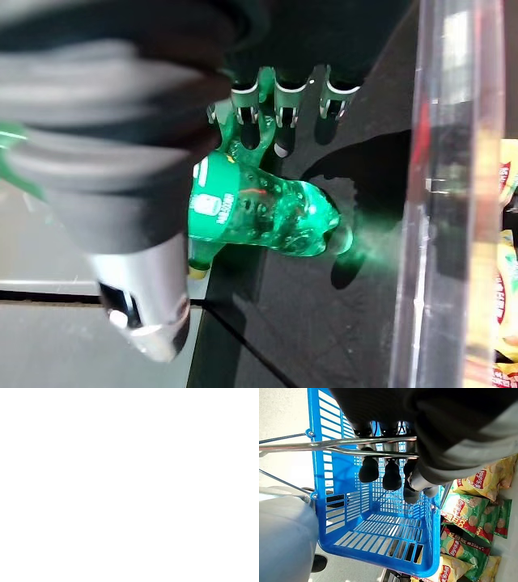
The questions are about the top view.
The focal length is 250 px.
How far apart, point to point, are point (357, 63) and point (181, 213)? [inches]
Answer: 3.3 inches
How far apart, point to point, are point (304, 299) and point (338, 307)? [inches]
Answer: 1.6 inches
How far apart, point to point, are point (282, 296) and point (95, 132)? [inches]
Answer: 12.0 inches
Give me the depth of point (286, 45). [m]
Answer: 0.081 metres
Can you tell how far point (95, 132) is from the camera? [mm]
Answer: 49 millimetres
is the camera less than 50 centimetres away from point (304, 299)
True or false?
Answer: True
